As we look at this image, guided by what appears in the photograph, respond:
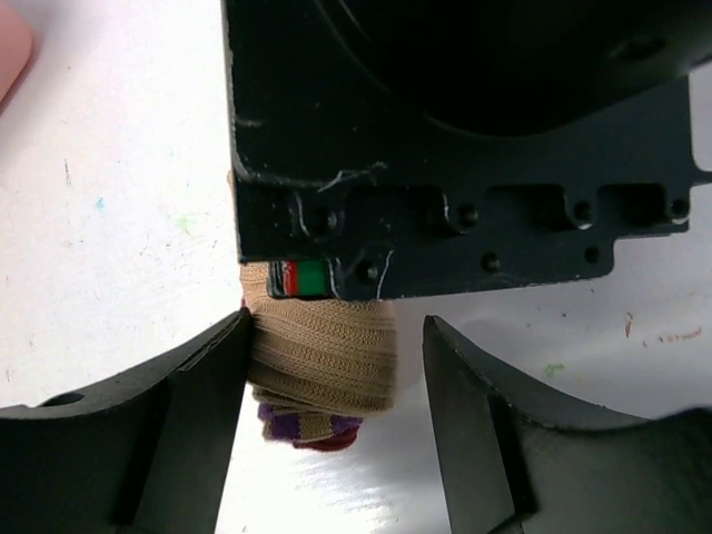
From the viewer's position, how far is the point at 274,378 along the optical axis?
0.136 metres

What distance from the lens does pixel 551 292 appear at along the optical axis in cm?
16.4

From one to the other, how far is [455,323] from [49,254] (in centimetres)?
21.7

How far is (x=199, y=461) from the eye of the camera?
100 mm

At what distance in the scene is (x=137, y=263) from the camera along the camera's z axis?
21.8cm

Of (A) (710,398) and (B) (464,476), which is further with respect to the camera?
(A) (710,398)

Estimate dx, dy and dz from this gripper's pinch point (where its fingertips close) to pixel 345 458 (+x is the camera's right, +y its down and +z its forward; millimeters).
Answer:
(2, 57, 23)

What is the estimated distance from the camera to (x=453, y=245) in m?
0.061

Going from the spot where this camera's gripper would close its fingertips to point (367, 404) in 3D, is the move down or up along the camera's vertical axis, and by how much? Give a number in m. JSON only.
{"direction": "down", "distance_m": 0.023}

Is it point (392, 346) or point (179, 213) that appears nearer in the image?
point (392, 346)

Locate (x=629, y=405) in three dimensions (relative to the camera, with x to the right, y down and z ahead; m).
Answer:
(0.096, 0.047, 0.150)

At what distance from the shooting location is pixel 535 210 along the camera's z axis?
6.7 centimetres

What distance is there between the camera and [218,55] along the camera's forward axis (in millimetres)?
230

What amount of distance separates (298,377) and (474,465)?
6.3cm

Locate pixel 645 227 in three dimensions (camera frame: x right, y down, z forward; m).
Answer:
(0.050, -0.007, 0.074)

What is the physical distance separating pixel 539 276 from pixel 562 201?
0.012 metres

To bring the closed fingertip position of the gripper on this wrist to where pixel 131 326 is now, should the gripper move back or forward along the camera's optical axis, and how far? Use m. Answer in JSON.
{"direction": "forward", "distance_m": 0.062}

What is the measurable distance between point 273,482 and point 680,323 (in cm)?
16.5

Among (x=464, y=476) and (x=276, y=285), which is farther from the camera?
(x=464, y=476)

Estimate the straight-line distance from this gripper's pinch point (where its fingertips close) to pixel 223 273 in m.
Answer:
0.079

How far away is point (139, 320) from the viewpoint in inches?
8.30

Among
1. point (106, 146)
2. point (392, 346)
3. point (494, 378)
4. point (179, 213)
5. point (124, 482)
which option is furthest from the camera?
point (106, 146)

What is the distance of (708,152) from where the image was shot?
159 millimetres

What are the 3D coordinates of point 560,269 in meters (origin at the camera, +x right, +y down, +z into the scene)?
(0.033, 0.000, 0.069)

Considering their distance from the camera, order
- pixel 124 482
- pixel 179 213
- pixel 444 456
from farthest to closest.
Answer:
pixel 179 213 > pixel 444 456 > pixel 124 482

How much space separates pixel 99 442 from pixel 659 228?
0.313ft

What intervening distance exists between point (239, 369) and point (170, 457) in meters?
0.048
